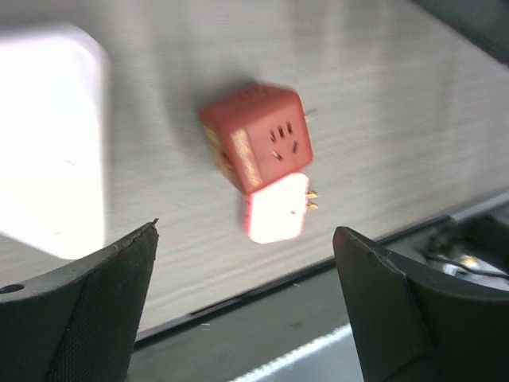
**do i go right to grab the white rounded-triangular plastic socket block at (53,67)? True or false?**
false

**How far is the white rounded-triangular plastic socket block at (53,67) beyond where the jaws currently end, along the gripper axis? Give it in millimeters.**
The forward offset of the white rounded-triangular plastic socket block at (53,67) from the gripper's fingertips along the gripper's pointing direction is 57 millimeters.

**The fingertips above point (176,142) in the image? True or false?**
False.

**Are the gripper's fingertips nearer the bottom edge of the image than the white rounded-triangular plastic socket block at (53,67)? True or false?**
True.

